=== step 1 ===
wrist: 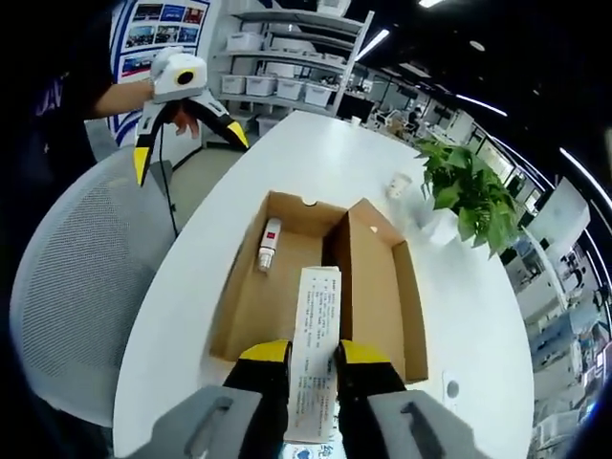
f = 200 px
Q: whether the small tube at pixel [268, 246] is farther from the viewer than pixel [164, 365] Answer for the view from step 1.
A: Yes
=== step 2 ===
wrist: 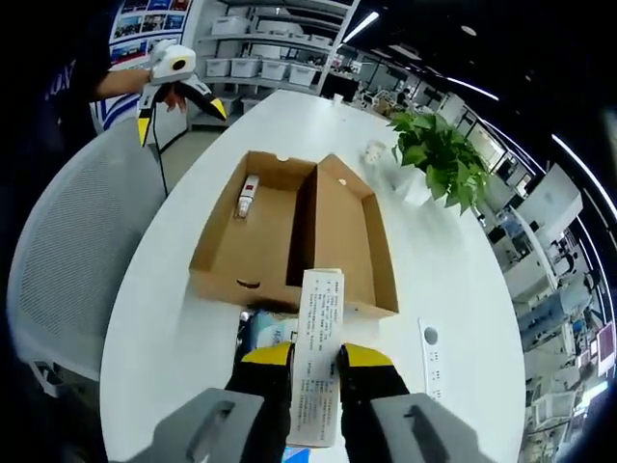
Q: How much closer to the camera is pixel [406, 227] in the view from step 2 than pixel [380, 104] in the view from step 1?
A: 4.083 meters
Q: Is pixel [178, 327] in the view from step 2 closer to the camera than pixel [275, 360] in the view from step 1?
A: No
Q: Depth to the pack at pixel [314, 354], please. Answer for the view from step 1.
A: 0.103 meters
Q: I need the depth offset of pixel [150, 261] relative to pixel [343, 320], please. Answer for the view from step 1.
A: 0.039 meters
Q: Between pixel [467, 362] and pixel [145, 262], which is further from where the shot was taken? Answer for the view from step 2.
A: Pixel [467, 362]
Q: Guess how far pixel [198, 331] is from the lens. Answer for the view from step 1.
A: 0.246 meters
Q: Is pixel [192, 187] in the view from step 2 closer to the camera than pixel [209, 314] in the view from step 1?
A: No
